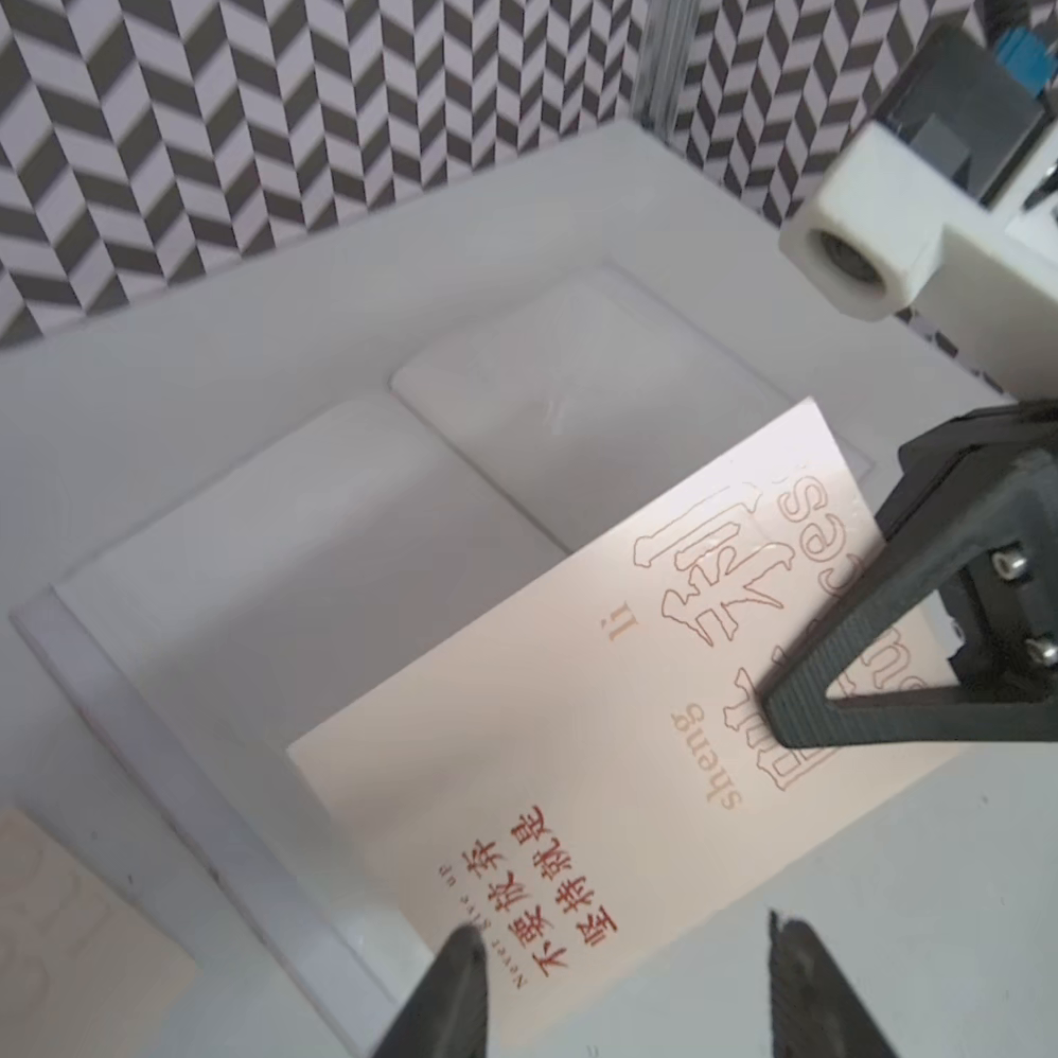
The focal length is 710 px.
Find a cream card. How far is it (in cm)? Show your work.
Location: (559, 782)
Edge pixels: (547, 573), (757, 885)
Apparent span = sqrt((757 - 547)^2 + (885 - 573)^2) = 376 px
Physical span ≈ 8.7 cm
Distance = focal length * physical span / apparent span = 710 * 8.7 / 376 = 16.4 cm
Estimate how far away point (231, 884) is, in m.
0.284
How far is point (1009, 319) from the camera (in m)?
0.161
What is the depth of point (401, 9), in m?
0.512
